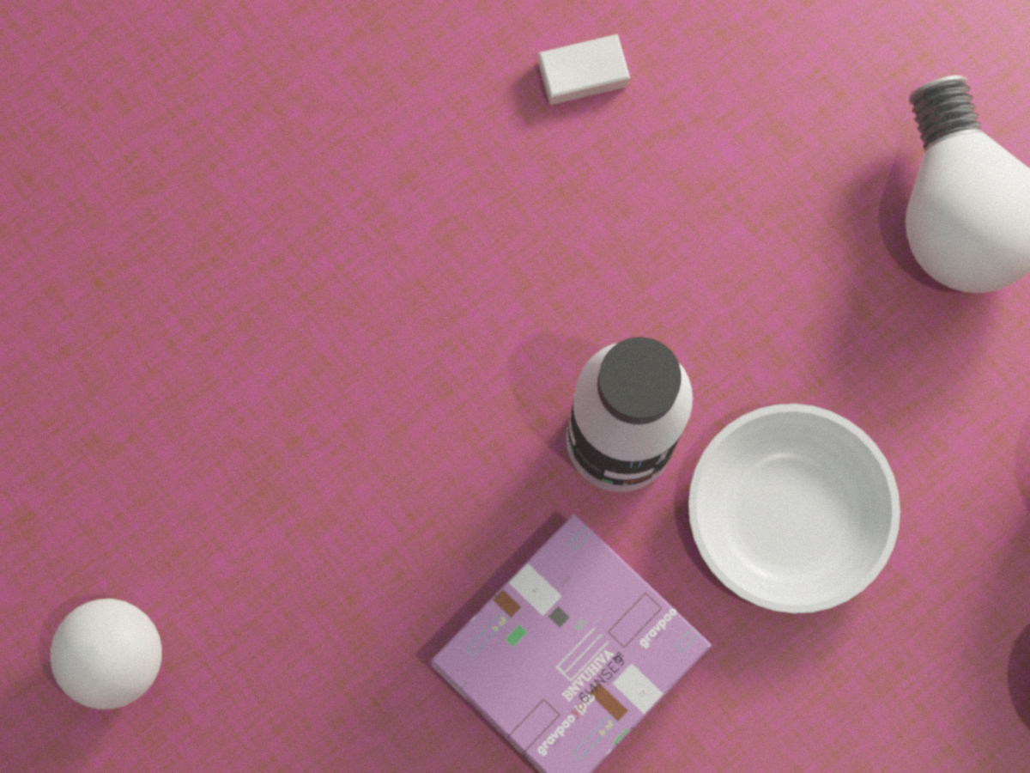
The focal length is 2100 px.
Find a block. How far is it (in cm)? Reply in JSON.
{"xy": [584, 69], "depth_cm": 89.2}
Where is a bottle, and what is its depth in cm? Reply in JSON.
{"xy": [627, 414], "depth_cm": 75.4}
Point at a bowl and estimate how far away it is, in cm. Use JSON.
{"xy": [794, 508], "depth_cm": 85.9}
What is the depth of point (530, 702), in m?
0.819
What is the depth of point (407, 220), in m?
0.888
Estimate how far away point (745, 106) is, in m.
0.902
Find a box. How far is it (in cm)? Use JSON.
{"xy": [570, 653], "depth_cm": 82.4}
